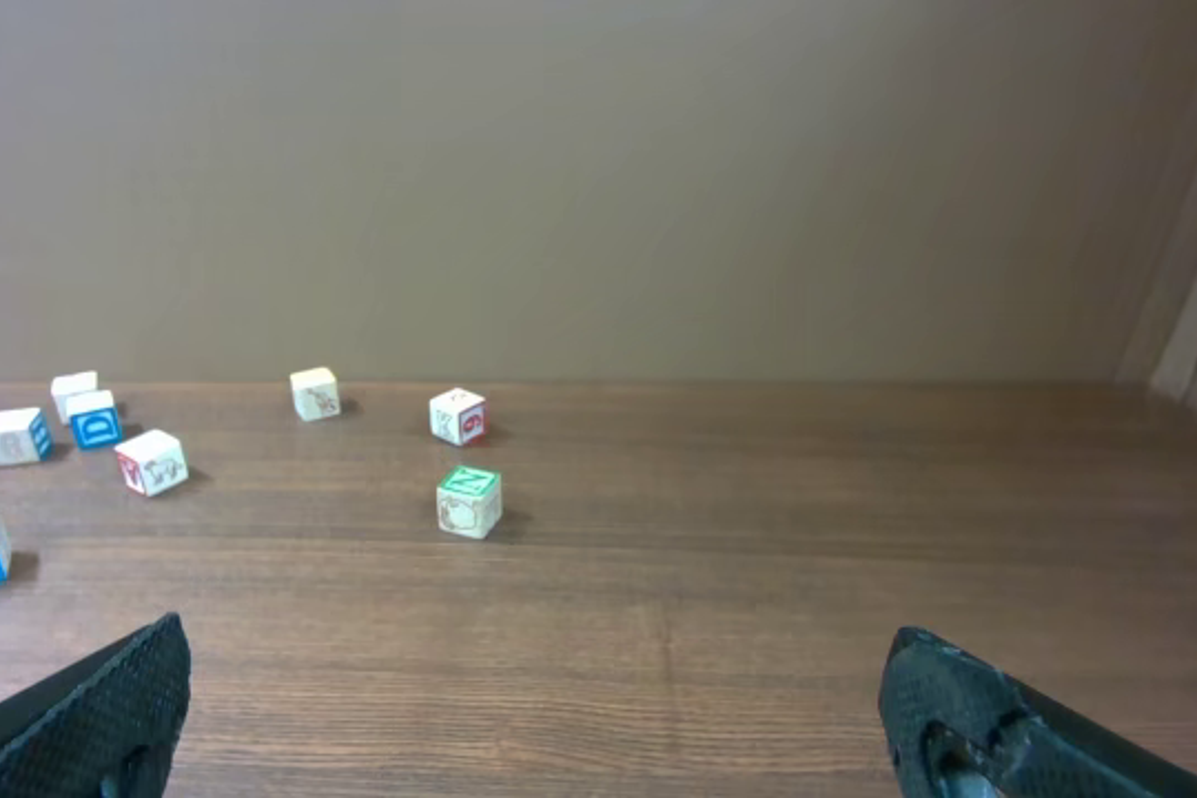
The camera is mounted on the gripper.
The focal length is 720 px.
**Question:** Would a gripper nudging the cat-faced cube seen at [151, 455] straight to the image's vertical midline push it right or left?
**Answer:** right

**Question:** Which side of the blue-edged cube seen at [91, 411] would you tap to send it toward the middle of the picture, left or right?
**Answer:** left

